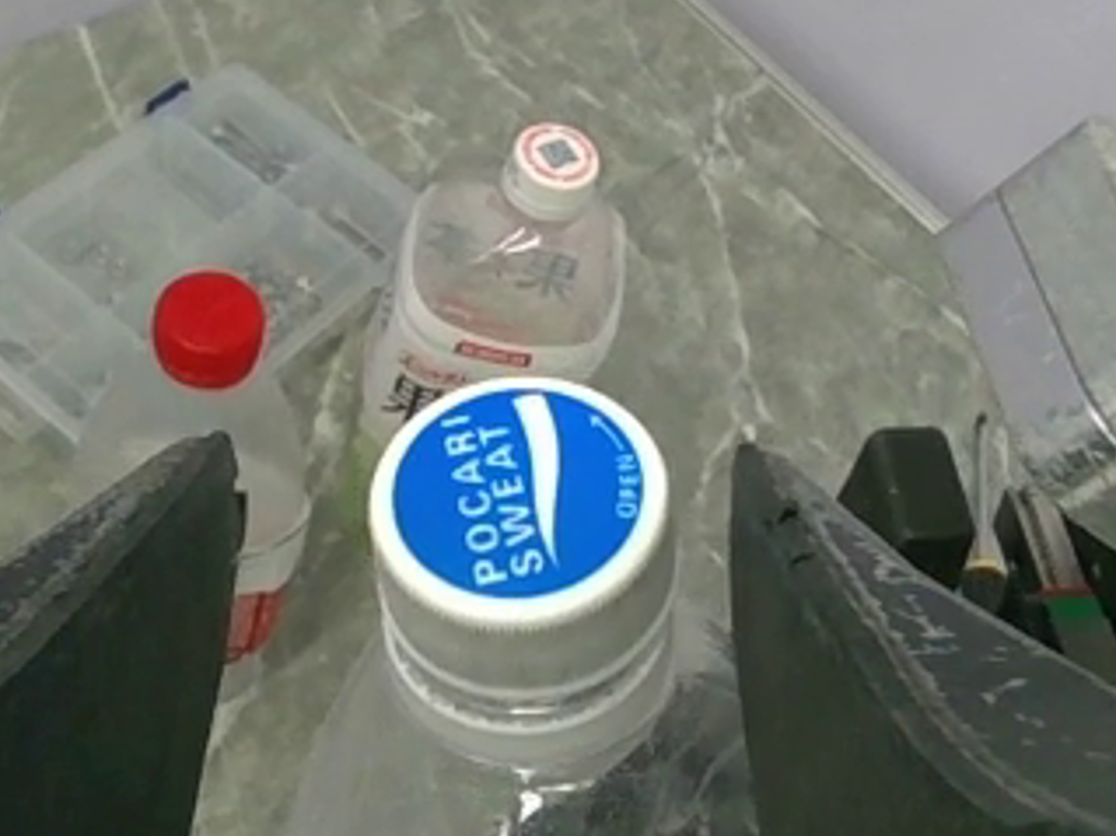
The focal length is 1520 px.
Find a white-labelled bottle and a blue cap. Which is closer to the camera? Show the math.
White-labelled bottle: pixel (519, 278), depth ≈ 52.3 cm
Blue cap: pixel (523, 494), depth ≈ 14.8 cm
Depths: 14.8 < 52.3
Closer to the camera: blue cap
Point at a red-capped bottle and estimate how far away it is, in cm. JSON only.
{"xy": [204, 379], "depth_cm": 43.2}
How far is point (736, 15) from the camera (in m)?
0.97
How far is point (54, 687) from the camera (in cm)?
9.3
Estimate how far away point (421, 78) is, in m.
0.84
